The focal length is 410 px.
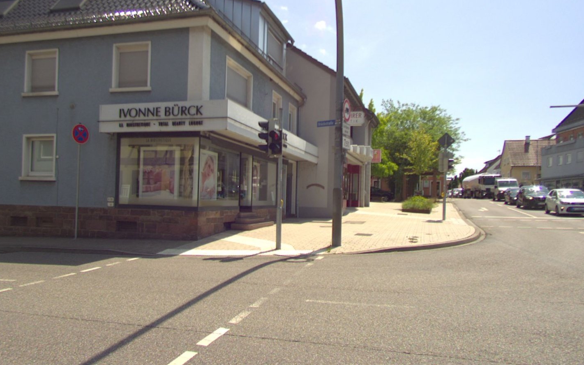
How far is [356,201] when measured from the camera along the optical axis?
85.6ft

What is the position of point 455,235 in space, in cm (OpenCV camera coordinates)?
(519, 166, 1380)

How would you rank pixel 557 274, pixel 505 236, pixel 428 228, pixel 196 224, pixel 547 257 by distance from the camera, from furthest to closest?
pixel 428 228 > pixel 505 236 > pixel 196 224 > pixel 547 257 > pixel 557 274

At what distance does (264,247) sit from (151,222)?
11.8ft

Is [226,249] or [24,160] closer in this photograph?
[226,249]

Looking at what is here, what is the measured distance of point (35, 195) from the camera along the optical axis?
40.9 feet

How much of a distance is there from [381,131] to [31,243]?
32.1m

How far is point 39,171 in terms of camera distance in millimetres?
12768

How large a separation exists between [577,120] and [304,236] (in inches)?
2294

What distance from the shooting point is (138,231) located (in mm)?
11801

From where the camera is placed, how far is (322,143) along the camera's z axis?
2084 centimetres

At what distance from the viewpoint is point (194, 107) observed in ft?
36.3

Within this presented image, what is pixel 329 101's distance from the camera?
821 inches

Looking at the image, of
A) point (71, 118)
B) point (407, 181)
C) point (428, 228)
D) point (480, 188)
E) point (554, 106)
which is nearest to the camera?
point (71, 118)

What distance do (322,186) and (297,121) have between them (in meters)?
3.53

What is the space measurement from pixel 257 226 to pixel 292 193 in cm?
714

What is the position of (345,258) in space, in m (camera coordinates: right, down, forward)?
(1.18, 1.66, 9.43)

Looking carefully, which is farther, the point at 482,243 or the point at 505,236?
the point at 505,236

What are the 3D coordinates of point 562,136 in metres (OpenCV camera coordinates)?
(36.65, -6.07, 60.82)

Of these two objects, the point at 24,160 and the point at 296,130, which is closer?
the point at 24,160

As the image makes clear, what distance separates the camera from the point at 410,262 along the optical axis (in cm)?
892

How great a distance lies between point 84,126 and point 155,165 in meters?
2.46

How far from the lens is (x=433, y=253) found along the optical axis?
33.9 ft
